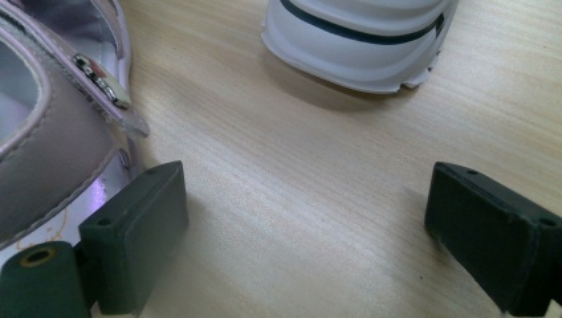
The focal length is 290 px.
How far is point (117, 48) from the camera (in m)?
0.12
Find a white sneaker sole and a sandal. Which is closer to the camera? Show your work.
White sneaker sole: at (358, 45), depth ≈ 10.3 cm
Sandal: at (45, 153), depth ≈ 5.2 cm
Compare the depths: 5.2 < 10.3
Closer: sandal
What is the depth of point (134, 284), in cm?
6.0
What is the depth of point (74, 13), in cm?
12.9
